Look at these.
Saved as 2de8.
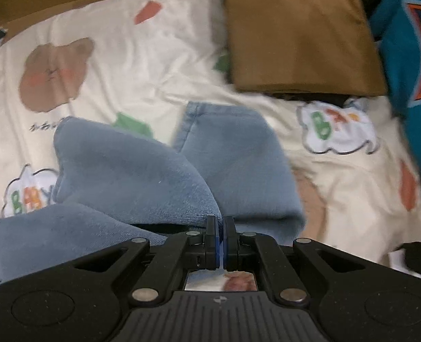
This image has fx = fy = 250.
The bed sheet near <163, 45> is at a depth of 45.6 centimeters.
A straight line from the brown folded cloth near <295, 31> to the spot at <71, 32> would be 50.4 centimeters long.
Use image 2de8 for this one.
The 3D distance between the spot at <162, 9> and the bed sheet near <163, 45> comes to 12.1 centimeters.
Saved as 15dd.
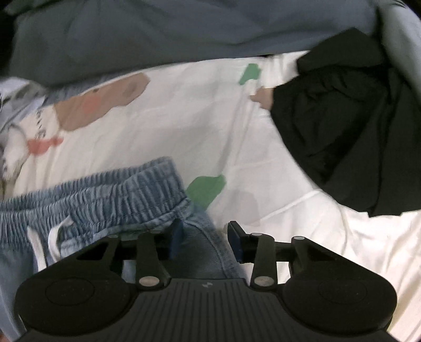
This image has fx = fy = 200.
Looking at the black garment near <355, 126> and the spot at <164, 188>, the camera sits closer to the spot at <164, 188>.
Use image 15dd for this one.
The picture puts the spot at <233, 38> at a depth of 24.6 centimeters.
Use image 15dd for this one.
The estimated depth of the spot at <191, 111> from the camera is 24.8 centimeters.
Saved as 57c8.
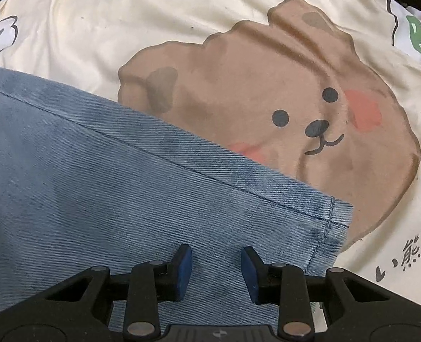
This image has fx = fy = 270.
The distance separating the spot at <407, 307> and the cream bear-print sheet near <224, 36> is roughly 18.3 centimeters.
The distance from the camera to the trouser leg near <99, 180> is 14.6 centimeters.
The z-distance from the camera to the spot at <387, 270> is 13.0 centimeters.
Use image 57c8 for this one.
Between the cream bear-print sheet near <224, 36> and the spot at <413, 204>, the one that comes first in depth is the spot at <413, 204>.
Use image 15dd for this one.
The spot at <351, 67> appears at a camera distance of 18.2 centimeters.
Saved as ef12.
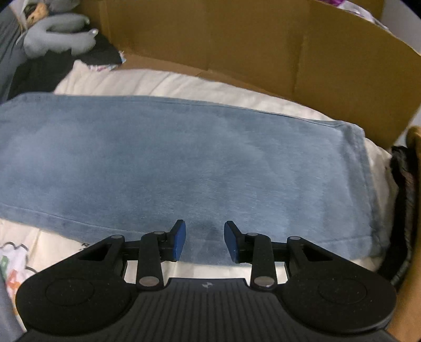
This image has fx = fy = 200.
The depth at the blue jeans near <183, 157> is 22.8 centimeters.
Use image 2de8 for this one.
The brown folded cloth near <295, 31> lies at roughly 35.8 centimeters from the camera.
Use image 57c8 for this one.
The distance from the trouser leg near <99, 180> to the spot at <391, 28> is 25.9 centimeters.
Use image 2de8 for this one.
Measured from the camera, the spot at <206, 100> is 41.0 centimeters away.
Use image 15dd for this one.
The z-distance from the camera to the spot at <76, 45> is 23.0 centimeters.
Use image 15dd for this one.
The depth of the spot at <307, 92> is 20.8 centimeters.
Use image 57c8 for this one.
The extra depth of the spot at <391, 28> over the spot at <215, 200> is 2.7 centimeters.
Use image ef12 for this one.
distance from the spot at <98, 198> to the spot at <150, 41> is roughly 47.4 centimeters
